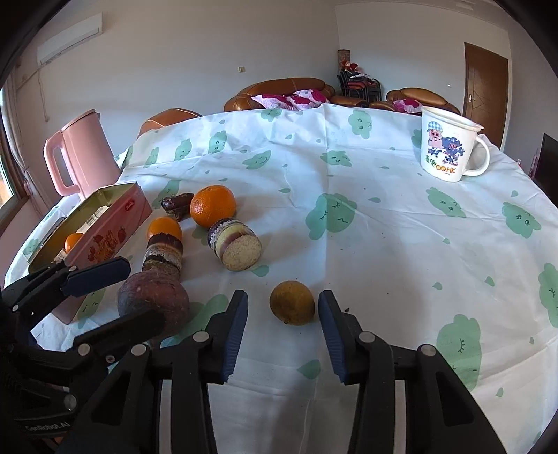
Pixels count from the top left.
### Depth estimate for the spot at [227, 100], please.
2.33 m

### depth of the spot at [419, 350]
0.06 m

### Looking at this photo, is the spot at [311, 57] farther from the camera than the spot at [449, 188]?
Yes

